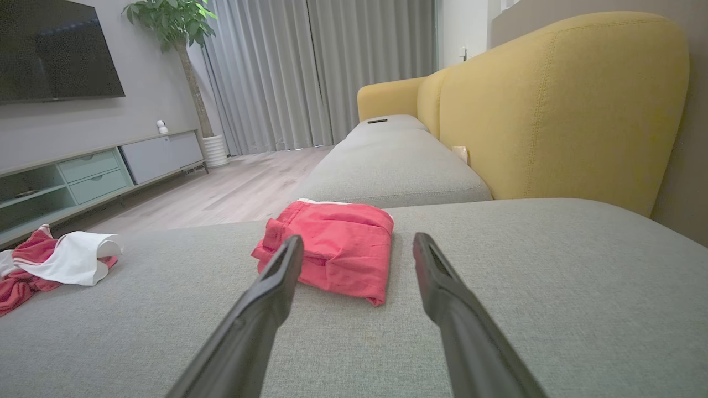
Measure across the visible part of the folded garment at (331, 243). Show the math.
True size ≈ 13.9 cm
Endpoints: (266, 225), (389, 260)
Size in the image = √((389 − 266)² + (260 − 225)²) = 128 px
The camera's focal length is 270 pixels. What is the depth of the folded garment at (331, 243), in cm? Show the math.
Distance = focal length × true size ÷ size in the image = 270 × 13.9 ÷ 128 = 29.3 cm
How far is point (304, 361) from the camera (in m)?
0.224
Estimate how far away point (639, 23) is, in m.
0.454
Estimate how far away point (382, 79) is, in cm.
352.0
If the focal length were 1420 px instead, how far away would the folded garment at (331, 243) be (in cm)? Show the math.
Distance = focal length × true size ÷ size in the image = 1420 × 13.9 ÷ 128 = 154.2 cm
